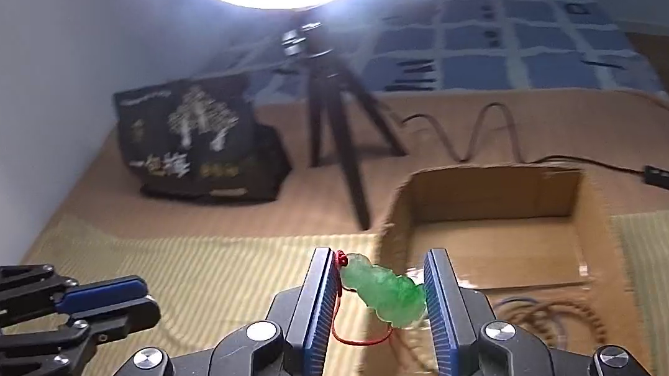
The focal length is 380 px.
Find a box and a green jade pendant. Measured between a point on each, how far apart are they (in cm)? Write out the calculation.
Box: pixel (593, 244), depth: about 27.5 cm
Green jade pendant: pixel (384, 294), depth: about 11.3 cm
Difference across the image: about 17.6 cm
Depth difference = 27.5 - 11.3 = 16.2 cm
Total distance = sqrt(difference across the image^2 + depth difference^2) = sqrt(17.6^2 + 16.2^2) = 23.9 cm
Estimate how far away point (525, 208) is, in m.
0.33
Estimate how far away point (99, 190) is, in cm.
50.3
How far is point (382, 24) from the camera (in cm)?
84.1
